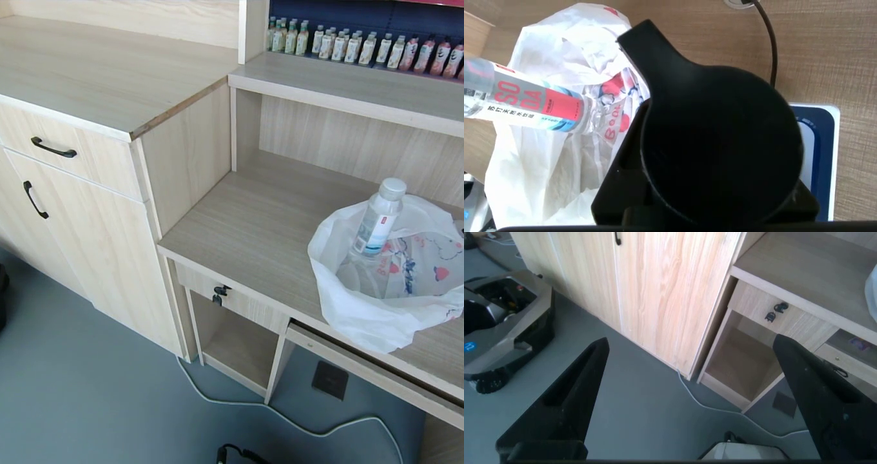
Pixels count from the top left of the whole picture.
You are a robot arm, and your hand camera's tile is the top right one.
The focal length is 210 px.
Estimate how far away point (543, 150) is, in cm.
31.7
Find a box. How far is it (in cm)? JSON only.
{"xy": [818, 148], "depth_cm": 14.7}
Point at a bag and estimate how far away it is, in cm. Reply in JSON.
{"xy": [535, 174], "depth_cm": 31.5}
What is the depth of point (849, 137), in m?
0.20
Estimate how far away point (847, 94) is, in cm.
20.4
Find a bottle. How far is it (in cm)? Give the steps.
Pixel: (522, 96)
Edges: (519, 125), (526, 76)
Apparent size = √((526 − 519)² + (125 − 76)²) = 49 px
Real size ≈ 5.3 cm
Distance = focal length × real size ÷ apparent size = 210 × 5.3 ÷ 49 = 22.7 cm
